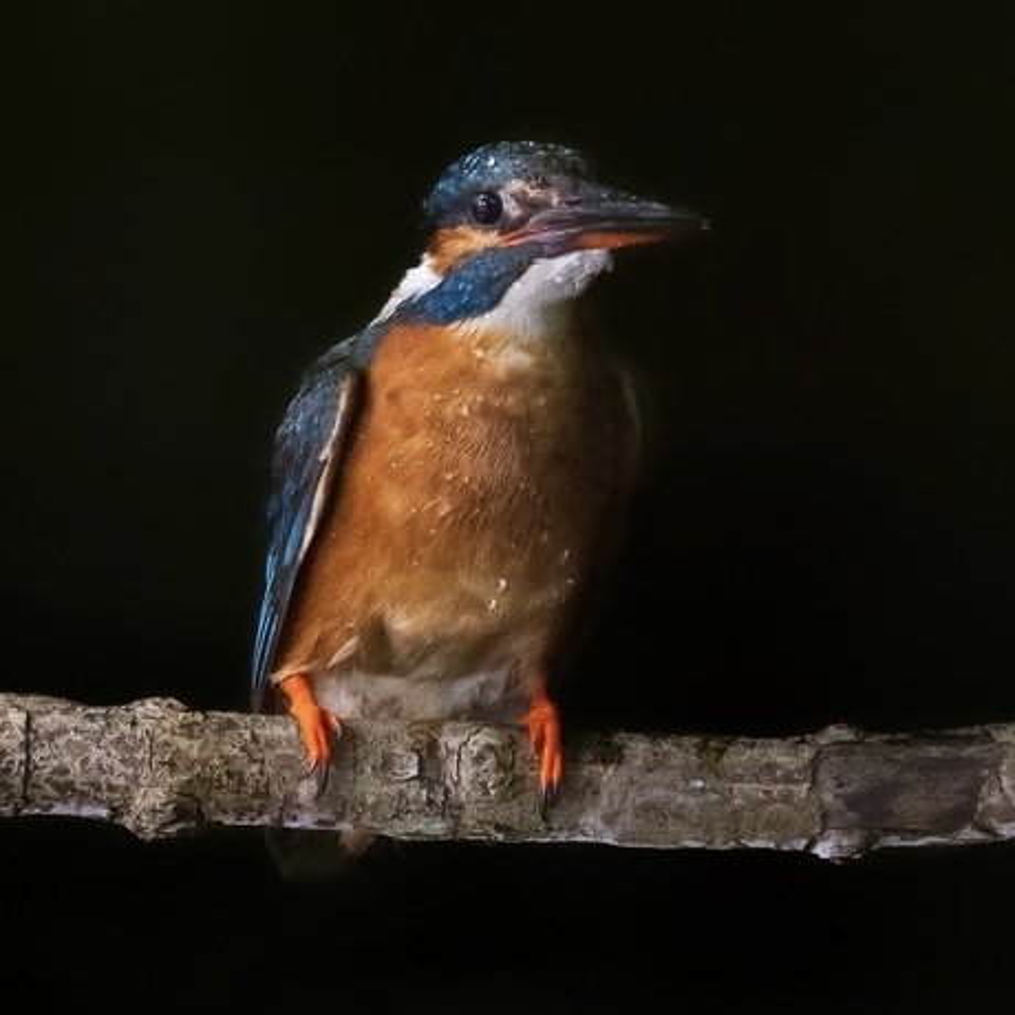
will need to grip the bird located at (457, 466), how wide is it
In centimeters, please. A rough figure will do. 6
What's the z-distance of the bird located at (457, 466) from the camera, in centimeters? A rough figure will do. 47
